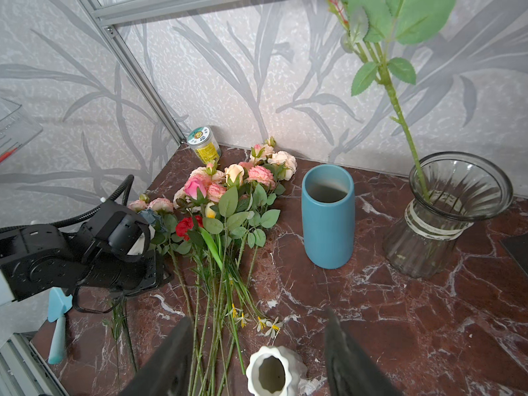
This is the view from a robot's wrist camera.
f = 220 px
**Question:** To have a horizontal scan of the image reach the jar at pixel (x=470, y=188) only after the blue vase, should it begin at the left or right edge?
**Answer:** left

**Question:** Facing the same way as the lens, would the jar be off to your left or right?
**Answer:** right

**Question:** Would a leftward sideways sweep of the gripper, in the camera's view, be the direction that could clip the blue vase?
**Answer:** no

